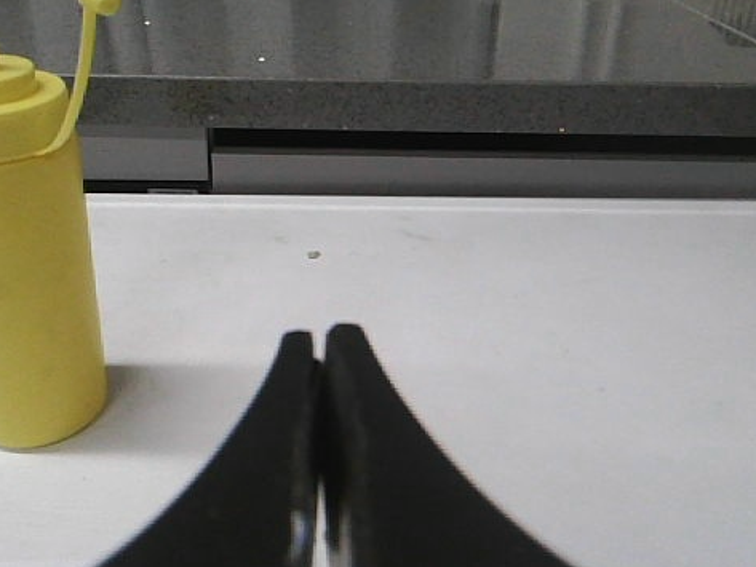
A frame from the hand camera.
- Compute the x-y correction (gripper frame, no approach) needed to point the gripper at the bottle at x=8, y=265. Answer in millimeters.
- 132 mm to the left; 78 mm down
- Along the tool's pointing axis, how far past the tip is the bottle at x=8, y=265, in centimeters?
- 19.0 cm
